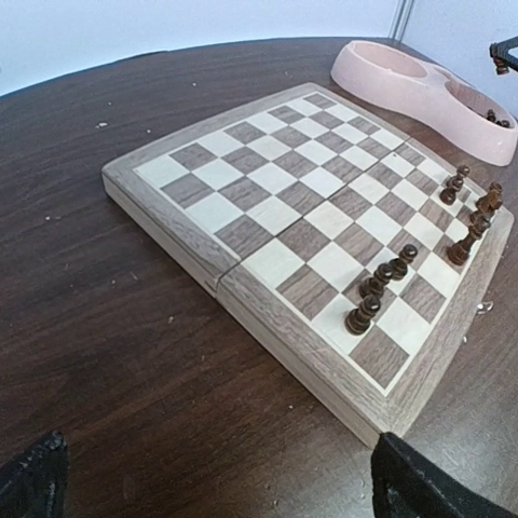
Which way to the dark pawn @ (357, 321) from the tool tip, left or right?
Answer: right
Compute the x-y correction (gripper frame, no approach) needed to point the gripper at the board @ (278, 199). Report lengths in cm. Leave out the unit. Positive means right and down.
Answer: 4.2, -2.5
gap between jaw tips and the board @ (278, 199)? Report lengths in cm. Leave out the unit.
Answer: 20.7
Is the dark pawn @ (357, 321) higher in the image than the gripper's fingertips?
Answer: yes
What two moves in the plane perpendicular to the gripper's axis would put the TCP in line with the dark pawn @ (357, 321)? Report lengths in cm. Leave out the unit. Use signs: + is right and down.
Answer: 7.8, 2.2
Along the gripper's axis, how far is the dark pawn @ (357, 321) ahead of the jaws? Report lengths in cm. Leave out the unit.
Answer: 10.6
